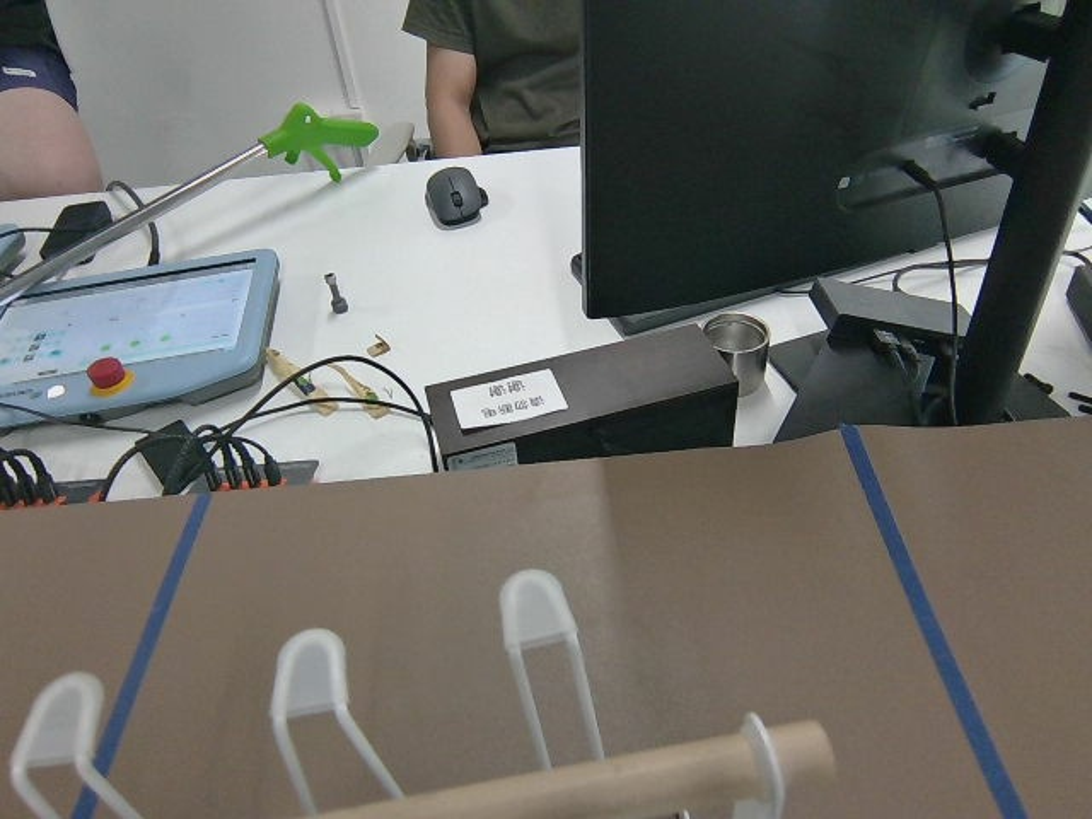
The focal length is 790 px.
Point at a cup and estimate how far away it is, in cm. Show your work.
Position in the image: (737, 336)
Opposite edges: (725, 312), (763, 379)
Span in the image = sqrt((763 - 725)^2 + (379 - 312)^2) = 77 px
Physical span ≈ 6.8 cm
Depth = focal length * physical span / span in the image = 790 * 6.8 / 77 = 69.8 cm
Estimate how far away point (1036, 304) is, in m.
0.52
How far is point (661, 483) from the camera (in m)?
0.47
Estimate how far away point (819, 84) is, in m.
0.46
